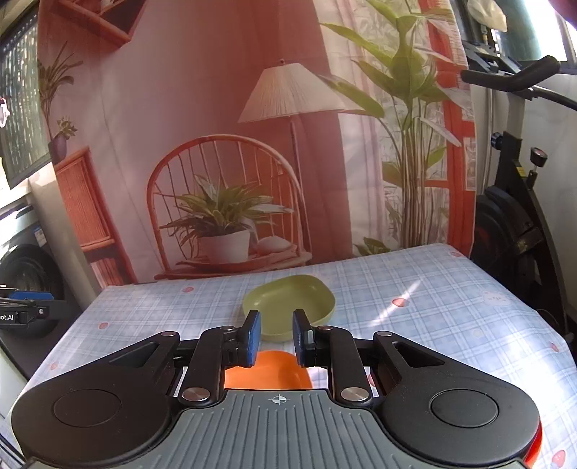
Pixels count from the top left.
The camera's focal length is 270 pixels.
Q1. I want to know how far the surface at [333, 195] is from the surface at [188, 333]. Roughly is fine. Don't use digits.
A1. eighteen inches

Q2. Quick check: how far is the surface at [212, 417] from the surface at [431, 146]? Roughly is fine. Don't use digits.
A2. twenty-eight inches

Q3. the surface at [373, 349] further from lens than the surface at [431, 146]
A3. nope

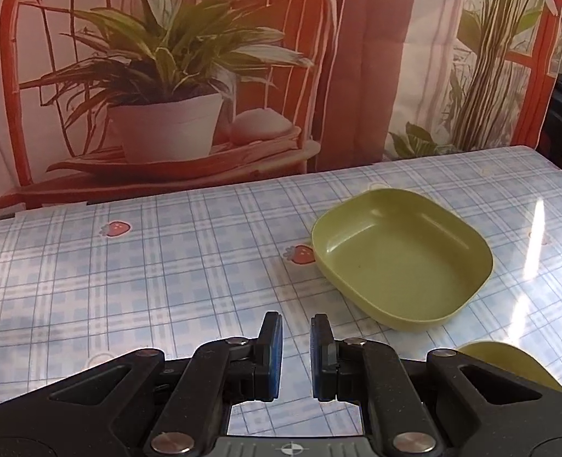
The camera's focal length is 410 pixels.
Q4. I want to know how far the surface at [37, 35] is from the surface at [345, 49]. Roughly is fine. Don't use digits.
A4. fifteen inches

Q5. Quick check: how far is the surface at [234, 291] from the surface at [145, 289]? Roughly is fine. Don't use digits.
A5. three inches

Q6. the surface at [69, 167] further from lens than the surface at [524, 273]
A6. yep

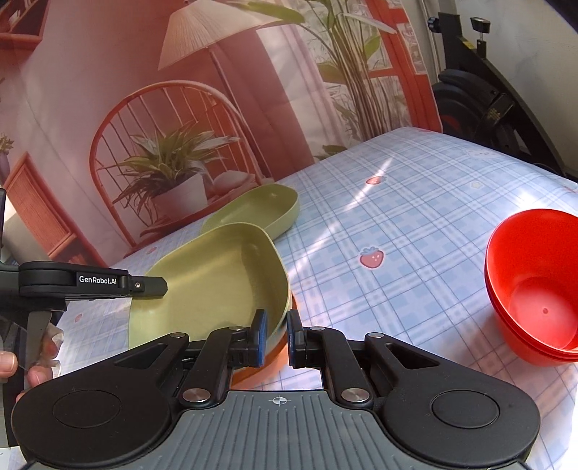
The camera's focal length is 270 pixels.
Q7. I want to know how far the surface at [343, 375] is from the surface at [237, 406]. Roughly is fine. Don't use digits.
A7. one inch

Q8. Quick check: how far is the surface at [221, 162] from the surface at [389, 206]? Roughly is fine. Don't use digits.
A8. seventeen inches

Q9. the surface at [389, 206] further from lens than the surface at [221, 162]
A9. nope

